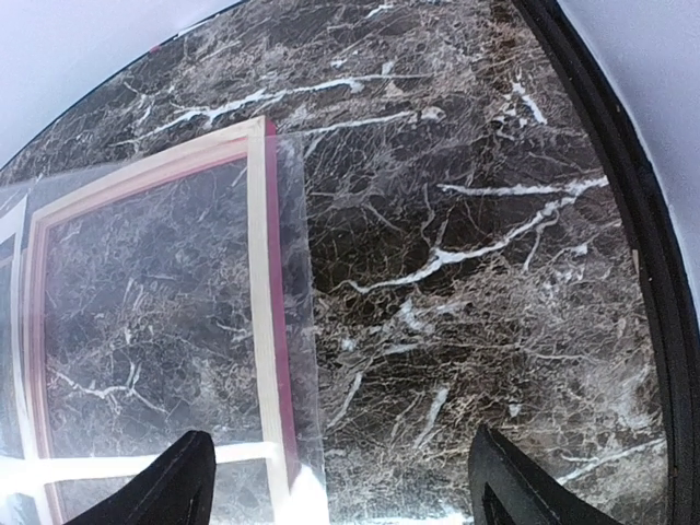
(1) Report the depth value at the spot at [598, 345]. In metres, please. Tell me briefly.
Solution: The camera is separated from the spot at [598, 345] by 0.186 metres.
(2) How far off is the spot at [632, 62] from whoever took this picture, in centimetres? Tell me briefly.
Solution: Measured from the camera, the spot at [632, 62] is 19.7 centimetres away.
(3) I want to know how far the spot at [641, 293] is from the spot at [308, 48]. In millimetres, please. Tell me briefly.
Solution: The straight-line distance between the spot at [641, 293] and the spot at [308, 48] is 313 millimetres.
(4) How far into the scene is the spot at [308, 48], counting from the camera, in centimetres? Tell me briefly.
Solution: The spot at [308, 48] is at a depth of 28.5 centimetres.
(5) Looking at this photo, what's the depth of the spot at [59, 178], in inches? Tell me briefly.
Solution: From the lens, the spot at [59, 178] is about 14.5 inches away.
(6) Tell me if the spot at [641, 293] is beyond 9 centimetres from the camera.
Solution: yes
